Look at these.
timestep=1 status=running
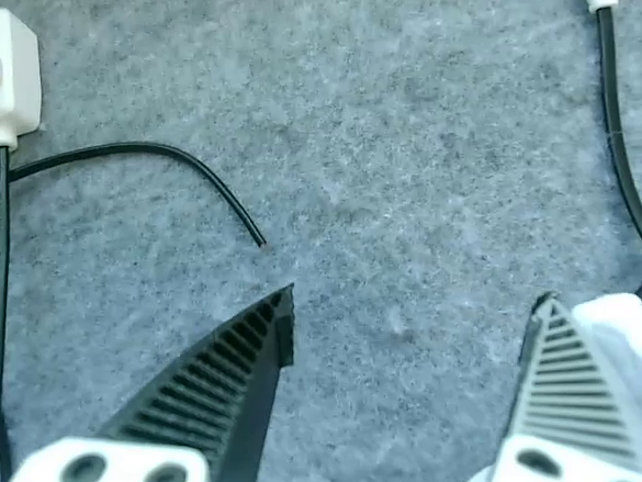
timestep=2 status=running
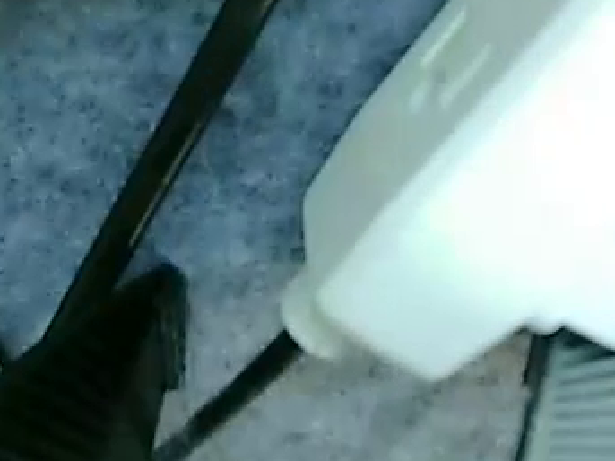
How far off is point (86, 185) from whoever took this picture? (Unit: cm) 10.3 centimetres.
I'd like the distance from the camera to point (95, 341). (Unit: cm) 10.3 centimetres.
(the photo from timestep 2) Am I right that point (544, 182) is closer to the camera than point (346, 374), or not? Yes.
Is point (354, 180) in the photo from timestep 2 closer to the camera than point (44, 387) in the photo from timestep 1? Yes.
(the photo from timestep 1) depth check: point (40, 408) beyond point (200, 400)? Yes.
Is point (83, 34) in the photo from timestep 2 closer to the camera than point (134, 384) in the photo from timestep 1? Yes.
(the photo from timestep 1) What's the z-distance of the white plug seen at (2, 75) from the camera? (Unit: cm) 19.9 centimetres.
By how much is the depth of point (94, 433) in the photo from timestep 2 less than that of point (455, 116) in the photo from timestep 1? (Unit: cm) 9.3 centimetres.
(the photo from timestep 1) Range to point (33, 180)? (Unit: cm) 20.1 centimetres.
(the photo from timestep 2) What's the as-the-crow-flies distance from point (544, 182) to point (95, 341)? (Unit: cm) 5.9 centimetres.
